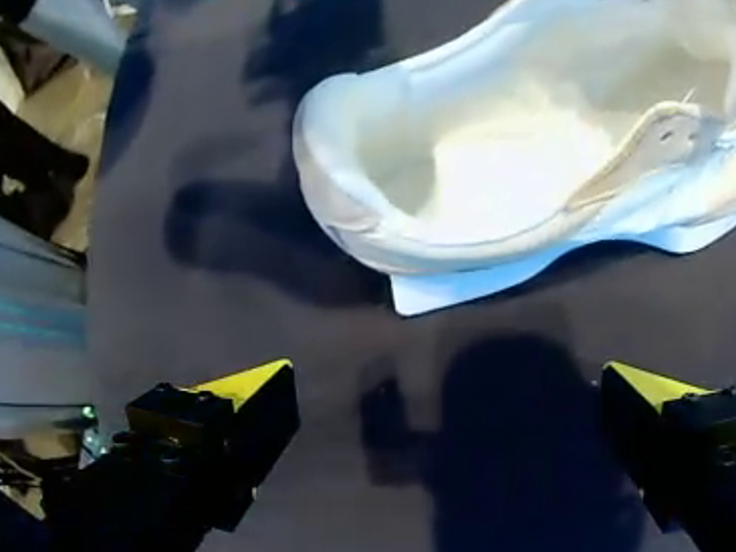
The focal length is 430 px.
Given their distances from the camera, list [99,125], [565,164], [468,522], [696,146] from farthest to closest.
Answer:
1. [99,125]
2. [468,522]
3. [565,164]
4. [696,146]

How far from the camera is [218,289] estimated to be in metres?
0.26

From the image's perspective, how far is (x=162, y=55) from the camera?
333 mm

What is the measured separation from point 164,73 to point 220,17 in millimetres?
72

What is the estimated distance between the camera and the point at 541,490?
18.8 cm

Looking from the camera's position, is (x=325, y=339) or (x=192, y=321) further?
(x=192, y=321)

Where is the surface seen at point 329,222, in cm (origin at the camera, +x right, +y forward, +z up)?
(-1.2, 13.5, 1.7)

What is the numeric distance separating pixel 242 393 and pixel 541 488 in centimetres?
17.2

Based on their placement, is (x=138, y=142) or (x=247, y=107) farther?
(x=138, y=142)

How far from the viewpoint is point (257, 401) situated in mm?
93

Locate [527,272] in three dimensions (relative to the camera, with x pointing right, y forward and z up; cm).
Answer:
(7.7, 19.6, 0.0)

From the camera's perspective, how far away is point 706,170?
0.419 feet

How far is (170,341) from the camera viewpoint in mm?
272

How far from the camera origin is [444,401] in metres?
0.21

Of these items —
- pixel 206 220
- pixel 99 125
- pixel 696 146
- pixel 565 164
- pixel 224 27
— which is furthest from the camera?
pixel 99 125

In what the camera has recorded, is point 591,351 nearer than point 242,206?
Yes

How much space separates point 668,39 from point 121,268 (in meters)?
0.38

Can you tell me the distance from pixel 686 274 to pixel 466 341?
12.4 centimetres

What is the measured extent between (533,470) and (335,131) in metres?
0.18

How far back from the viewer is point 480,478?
199mm

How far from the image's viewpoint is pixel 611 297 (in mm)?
190

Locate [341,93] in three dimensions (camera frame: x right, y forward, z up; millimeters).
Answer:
(-10, 124, 56)

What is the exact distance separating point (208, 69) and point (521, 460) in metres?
0.35
